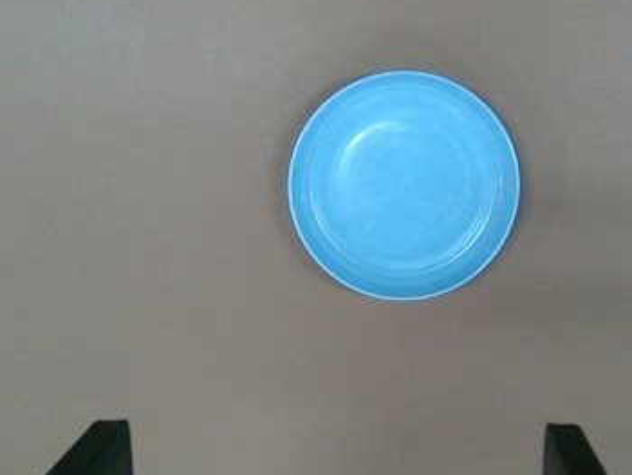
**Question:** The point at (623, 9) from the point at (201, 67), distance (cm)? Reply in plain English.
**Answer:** Straight-line distance, the point at (623, 9) to the point at (201, 67): 37.6 centimeters.

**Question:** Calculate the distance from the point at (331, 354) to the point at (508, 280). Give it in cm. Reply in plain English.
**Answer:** The actual distance between the point at (331, 354) and the point at (508, 280) is close to 17.8 centimeters.

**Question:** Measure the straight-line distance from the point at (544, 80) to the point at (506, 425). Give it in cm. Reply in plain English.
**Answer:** Between the point at (544, 80) and the point at (506, 425), the distance is 32.5 centimeters.

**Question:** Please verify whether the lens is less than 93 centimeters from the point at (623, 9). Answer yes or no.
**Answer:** yes

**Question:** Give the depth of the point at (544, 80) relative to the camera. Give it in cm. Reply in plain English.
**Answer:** In camera coordinates, the point at (544, 80) has a depth of 60.0 centimeters.

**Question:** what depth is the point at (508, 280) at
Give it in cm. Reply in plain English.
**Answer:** Looking through the camera, the point at (508, 280) is about 63.5 centimeters away.

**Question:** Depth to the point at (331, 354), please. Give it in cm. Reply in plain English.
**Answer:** The distance between the lens and the point at (331, 354) is 66.1 centimeters.

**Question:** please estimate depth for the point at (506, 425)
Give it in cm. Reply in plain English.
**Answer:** From the look of it, the point at (506, 425) is 66.2 centimeters from the camera.

